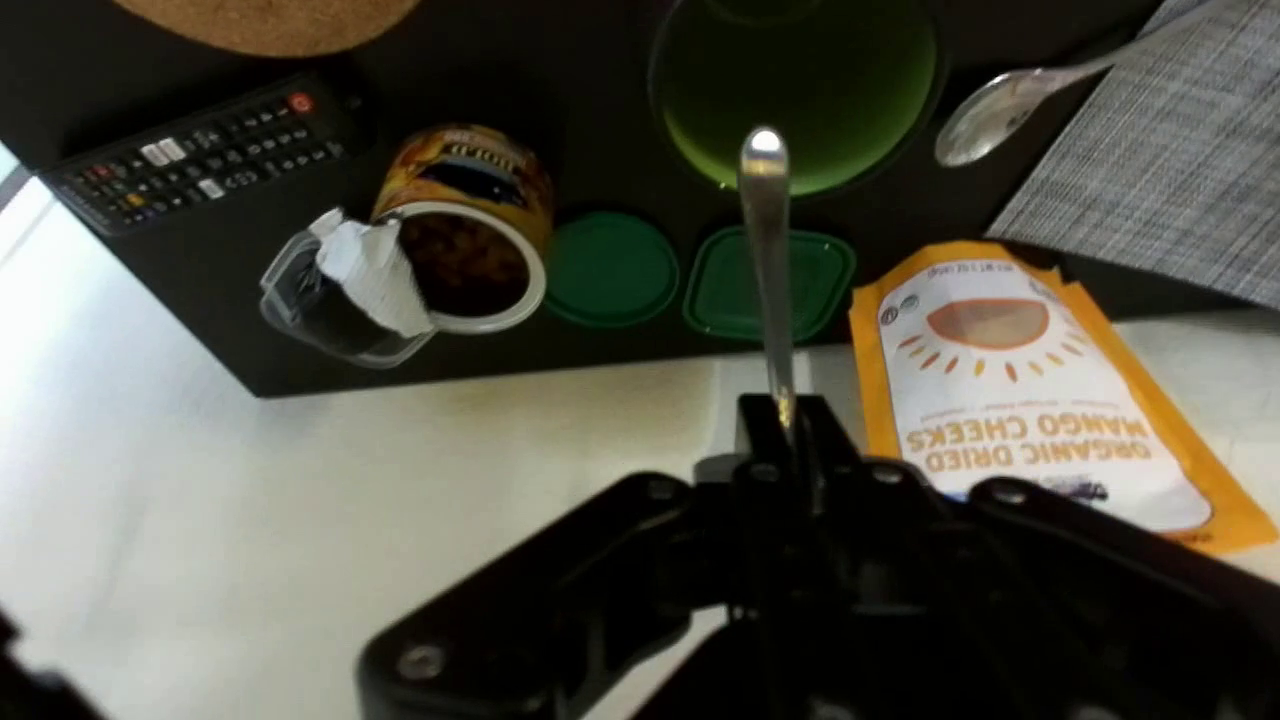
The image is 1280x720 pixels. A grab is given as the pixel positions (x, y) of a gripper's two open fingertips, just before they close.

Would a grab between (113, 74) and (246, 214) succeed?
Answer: Yes

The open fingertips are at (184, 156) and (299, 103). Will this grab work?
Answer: No

